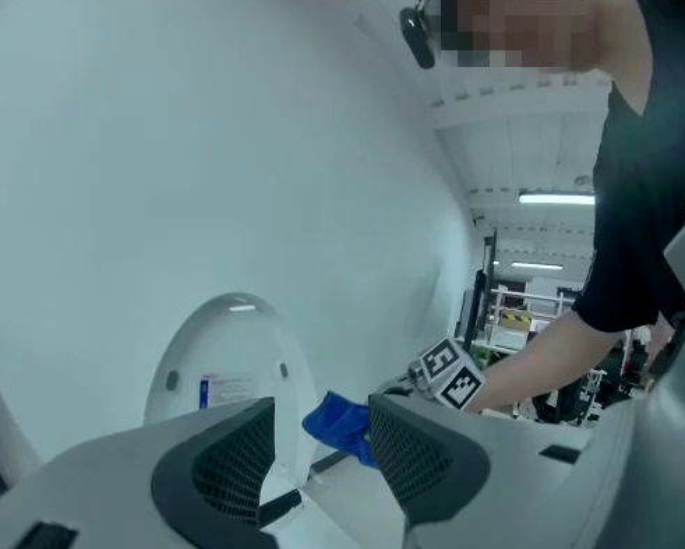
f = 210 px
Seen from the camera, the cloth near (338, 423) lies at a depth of 0.25m.
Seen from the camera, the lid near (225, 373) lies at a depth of 0.37m.
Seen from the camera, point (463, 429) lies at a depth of 0.06m.
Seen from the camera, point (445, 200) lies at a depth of 1.95m.
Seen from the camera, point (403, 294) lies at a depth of 1.24m.
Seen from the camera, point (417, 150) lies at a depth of 1.45m.
